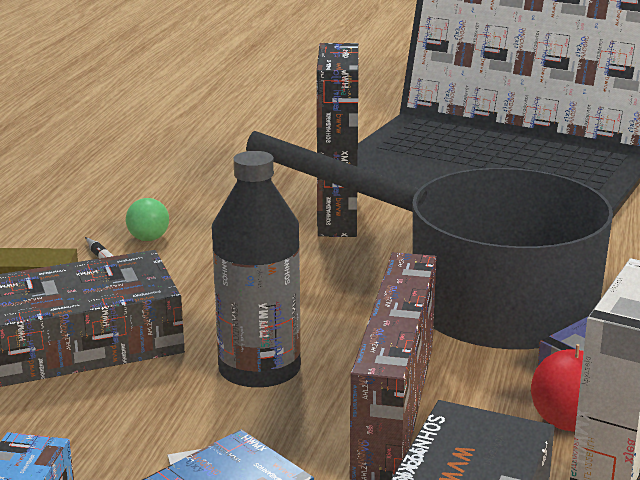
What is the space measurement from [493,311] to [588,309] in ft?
0.29

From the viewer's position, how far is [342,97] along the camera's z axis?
1.12 meters

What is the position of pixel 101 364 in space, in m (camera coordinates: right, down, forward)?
(-0.177, 0.101, 0.958)

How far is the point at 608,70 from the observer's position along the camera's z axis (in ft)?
4.45

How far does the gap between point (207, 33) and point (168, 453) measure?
111.1 centimetres

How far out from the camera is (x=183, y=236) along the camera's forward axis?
1.19 meters

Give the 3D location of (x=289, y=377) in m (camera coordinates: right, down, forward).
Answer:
(-0.024, 0.109, 0.942)

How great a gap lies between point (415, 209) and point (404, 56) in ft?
2.53

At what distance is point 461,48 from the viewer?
56.51 inches

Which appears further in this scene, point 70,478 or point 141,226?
point 141,226

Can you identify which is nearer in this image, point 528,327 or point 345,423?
point 345,423

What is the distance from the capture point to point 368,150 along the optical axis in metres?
1.36

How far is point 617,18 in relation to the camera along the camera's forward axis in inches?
53.04

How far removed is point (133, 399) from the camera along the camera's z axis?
0.92 m

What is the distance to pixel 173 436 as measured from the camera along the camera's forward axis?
2.867 feet

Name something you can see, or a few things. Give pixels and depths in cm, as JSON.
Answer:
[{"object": "box", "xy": [337, 134], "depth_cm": 113.5}, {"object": "ball", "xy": [147, 219], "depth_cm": 115.0}]

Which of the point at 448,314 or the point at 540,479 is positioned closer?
the point at 540,479

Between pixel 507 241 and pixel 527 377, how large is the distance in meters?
0.21
